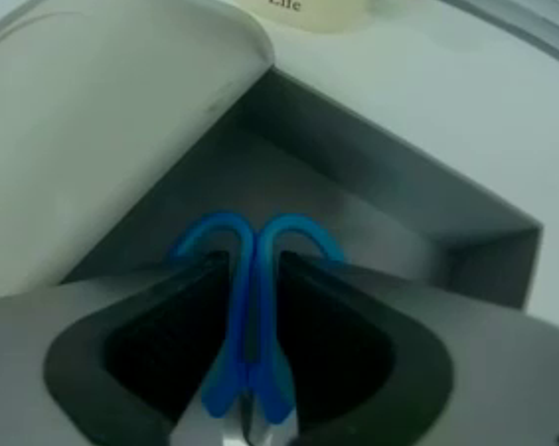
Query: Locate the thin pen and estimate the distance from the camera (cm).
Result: I don't see a thin pen.
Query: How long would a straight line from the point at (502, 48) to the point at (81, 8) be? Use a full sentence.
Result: The distance of the point at (502, 48) from the point at (81, 8) is about 31.7 centimeters.
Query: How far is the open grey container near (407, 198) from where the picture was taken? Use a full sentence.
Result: The camera depth at the open grey container near (407, 198) is 12.5 centimeters.
